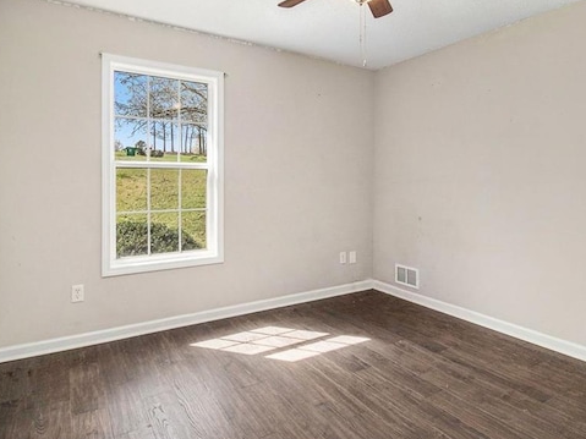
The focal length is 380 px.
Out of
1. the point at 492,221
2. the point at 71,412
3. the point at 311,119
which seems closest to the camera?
the point at 71,412

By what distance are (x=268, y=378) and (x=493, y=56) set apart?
3.04m

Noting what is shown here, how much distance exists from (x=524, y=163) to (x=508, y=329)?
1338 mm

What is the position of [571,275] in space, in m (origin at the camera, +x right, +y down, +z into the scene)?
(1.99, 0.40, 2.75)

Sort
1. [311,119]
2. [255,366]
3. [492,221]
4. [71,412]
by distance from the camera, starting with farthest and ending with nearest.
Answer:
[311,119] > [492,221] > [255,366] > [71,412]

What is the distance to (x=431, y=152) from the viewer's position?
3.72 m

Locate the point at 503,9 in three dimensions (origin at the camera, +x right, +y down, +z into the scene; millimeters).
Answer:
(1521, -1523, 2737)

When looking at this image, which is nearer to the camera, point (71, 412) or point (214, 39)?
point (71, 412)

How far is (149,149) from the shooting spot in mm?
3175

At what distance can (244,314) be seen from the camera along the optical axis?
356 centimetres

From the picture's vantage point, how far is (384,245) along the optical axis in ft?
14.1

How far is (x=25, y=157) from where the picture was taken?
8.64 feet

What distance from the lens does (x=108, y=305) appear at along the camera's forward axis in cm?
299

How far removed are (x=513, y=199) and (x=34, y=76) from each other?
12.0 feet

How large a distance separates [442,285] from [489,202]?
0.92 metres

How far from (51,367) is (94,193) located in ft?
3.98

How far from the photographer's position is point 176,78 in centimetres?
324

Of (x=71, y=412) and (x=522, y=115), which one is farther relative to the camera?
(x=522, y=115)

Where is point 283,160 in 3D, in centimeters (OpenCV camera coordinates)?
(-10, -58, 375)

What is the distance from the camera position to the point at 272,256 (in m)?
3.75

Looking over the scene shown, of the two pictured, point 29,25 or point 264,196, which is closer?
point 29,25

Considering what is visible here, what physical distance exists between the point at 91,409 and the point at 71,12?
8.64 feet

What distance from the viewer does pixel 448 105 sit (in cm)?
352
